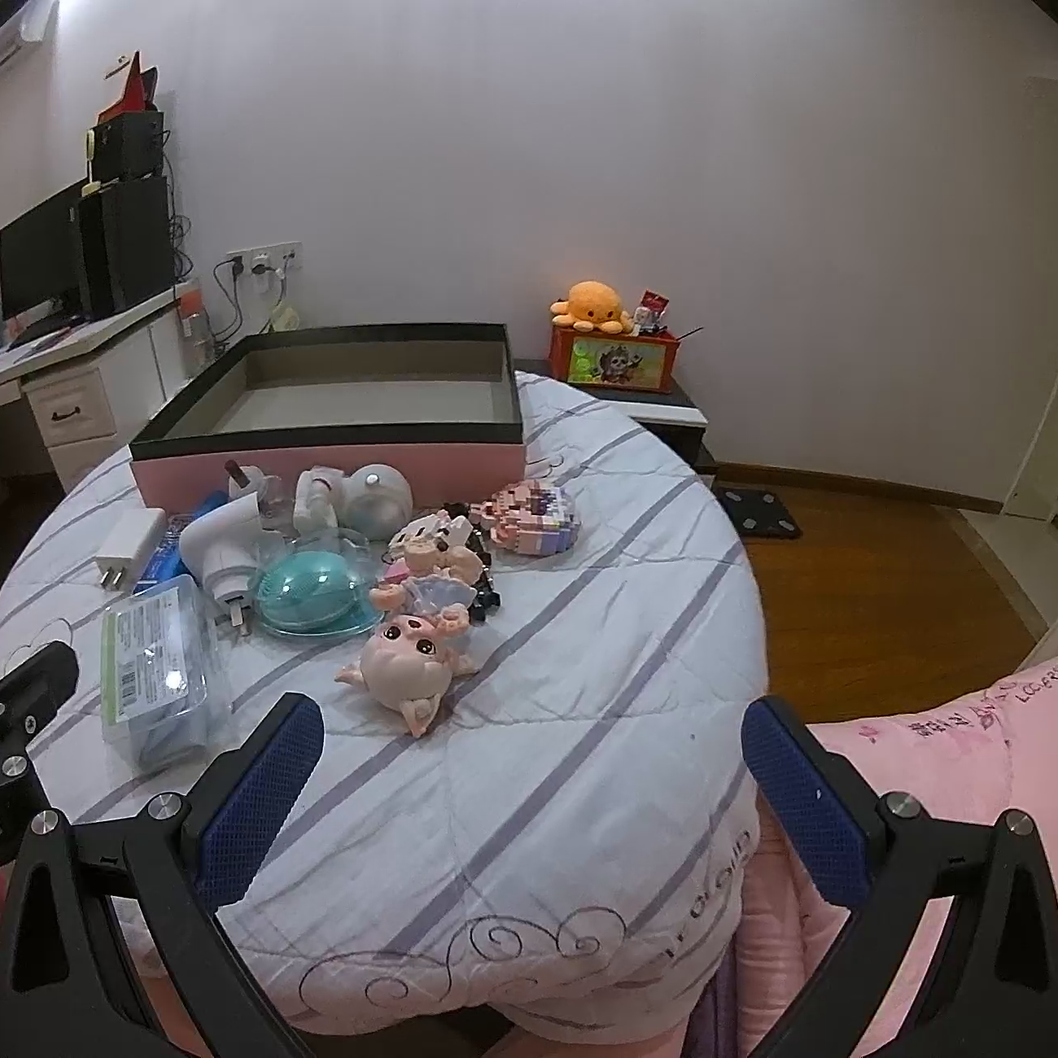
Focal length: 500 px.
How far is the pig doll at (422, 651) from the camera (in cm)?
21.3
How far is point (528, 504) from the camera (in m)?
0.289
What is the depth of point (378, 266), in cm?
118.8
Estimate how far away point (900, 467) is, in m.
1.759
